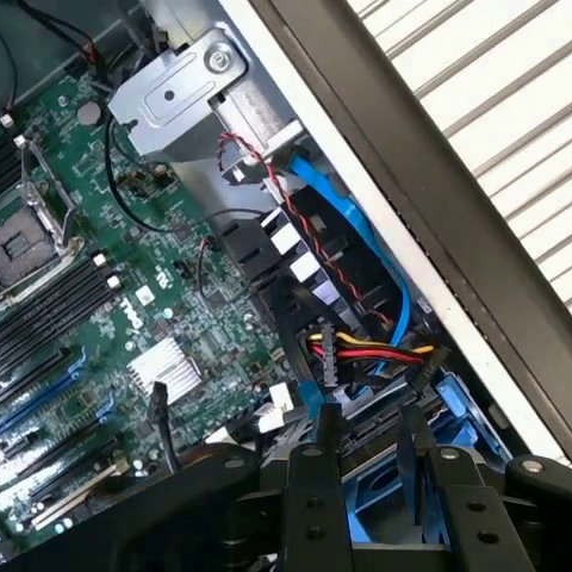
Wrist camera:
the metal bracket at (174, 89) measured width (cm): 4.8
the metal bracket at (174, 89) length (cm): 7.7
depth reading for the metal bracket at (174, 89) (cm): 28.4
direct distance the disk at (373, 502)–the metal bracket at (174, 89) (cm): 26.4
